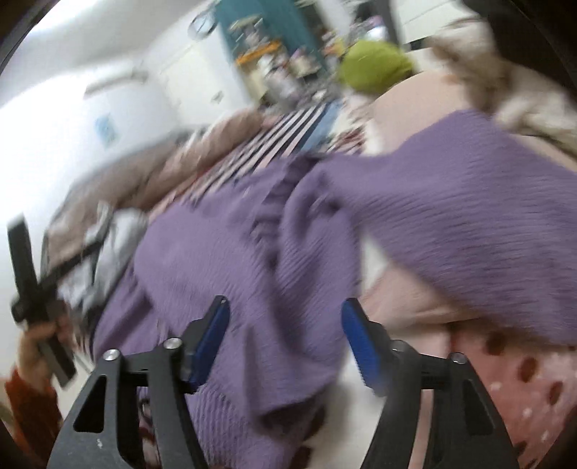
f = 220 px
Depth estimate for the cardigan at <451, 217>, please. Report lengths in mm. 106 millimetres
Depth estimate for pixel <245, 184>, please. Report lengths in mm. 489 millimetres
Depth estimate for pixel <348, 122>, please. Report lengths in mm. 634 millimetres
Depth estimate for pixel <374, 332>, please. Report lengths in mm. 81 millimetres
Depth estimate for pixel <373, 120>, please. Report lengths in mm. 480 millimetres
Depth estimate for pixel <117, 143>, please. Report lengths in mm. 2066 millimetres
